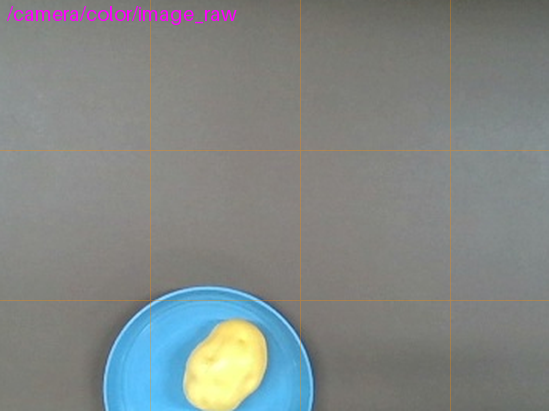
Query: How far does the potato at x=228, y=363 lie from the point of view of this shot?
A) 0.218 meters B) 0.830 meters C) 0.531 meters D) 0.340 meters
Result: C) 0.531 meters
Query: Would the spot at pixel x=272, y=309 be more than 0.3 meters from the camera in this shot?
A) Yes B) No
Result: A) Yes
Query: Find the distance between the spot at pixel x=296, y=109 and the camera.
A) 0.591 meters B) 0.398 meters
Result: A) 0.591 meters
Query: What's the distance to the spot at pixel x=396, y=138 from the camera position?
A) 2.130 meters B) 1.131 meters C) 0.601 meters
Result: C) 0.601 meters
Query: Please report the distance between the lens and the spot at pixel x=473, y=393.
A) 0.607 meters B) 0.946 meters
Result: A) 0.607 meters
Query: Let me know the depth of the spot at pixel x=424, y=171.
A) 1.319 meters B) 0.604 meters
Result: B) 0.604 meters
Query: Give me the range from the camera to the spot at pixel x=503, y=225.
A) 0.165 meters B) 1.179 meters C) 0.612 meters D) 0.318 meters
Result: C) 0.612 meters
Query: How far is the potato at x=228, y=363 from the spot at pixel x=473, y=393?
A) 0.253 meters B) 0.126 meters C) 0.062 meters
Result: A) 0.253 meters
